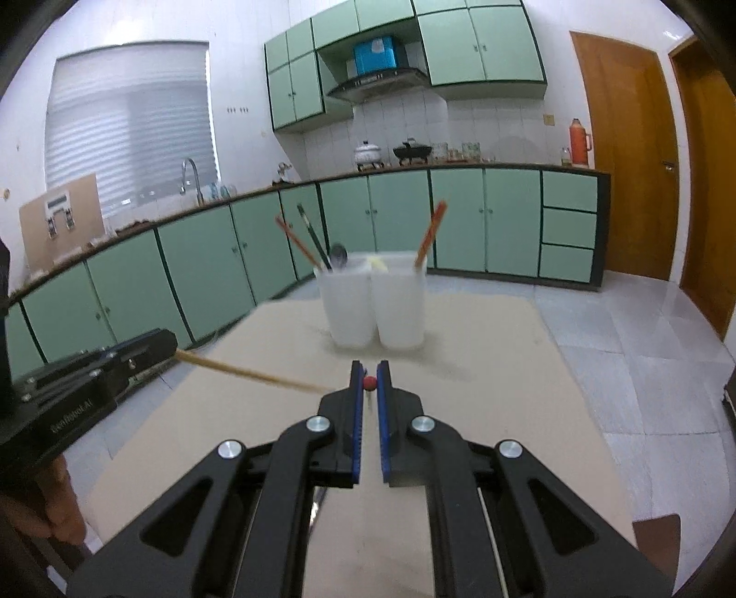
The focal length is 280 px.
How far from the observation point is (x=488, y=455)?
72mm

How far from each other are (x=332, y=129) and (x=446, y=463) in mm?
2936

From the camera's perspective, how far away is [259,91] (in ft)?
6.40

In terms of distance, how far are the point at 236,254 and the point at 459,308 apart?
1.48 m

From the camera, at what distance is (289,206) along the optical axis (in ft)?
6.31

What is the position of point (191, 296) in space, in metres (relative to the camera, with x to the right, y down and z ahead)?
(-0.998, -0.030, 1.358)

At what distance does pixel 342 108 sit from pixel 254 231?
1.41 meters

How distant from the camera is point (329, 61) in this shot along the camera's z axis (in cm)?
180.6

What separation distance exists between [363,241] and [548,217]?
1.38 m

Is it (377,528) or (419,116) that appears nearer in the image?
(377,528)

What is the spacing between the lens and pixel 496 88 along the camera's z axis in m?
1.36

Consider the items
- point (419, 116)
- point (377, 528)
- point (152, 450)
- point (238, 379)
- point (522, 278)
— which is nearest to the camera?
point (377, 528)

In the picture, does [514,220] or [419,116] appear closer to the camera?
[514,220]

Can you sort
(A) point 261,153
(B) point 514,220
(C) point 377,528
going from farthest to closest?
(A) point 261,153 → (B) point 514,220 → (C) point 377,528

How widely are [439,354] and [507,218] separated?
1526mm

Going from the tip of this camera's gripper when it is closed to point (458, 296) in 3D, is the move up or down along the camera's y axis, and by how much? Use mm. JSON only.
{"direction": "up", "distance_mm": 47}

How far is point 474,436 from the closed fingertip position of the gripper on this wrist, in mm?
184

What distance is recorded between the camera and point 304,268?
2148mm

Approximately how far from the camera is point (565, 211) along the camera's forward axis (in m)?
1.34

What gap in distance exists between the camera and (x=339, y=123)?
2.34 m

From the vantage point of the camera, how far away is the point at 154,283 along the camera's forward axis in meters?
1.16

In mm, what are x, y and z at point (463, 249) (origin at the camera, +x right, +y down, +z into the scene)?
(632, -351, 1809)

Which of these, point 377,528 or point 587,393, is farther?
point 587,393

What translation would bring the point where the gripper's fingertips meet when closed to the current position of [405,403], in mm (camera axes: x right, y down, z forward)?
(12, 0, -33)

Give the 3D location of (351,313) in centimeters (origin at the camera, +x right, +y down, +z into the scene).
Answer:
(-2.5, 1.6, 39.8)

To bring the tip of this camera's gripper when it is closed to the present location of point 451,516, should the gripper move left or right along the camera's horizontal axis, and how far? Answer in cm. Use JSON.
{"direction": "right", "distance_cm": 1.7}

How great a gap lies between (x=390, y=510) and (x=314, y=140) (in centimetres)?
303.9
